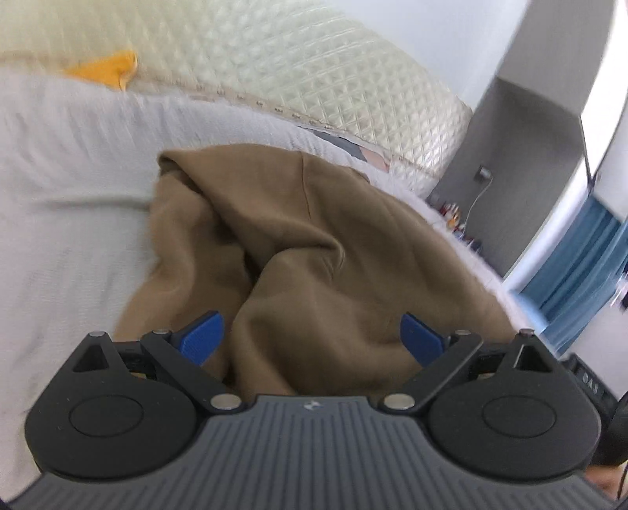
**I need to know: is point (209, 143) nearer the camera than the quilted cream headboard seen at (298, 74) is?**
Yes.

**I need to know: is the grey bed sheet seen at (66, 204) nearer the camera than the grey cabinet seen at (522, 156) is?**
Yes.

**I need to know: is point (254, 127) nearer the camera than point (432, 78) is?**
Yes.

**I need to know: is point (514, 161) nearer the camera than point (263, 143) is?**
No.

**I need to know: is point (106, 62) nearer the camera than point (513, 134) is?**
Yes.

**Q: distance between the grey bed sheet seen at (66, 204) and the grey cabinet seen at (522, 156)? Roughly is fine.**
194 centimetres.

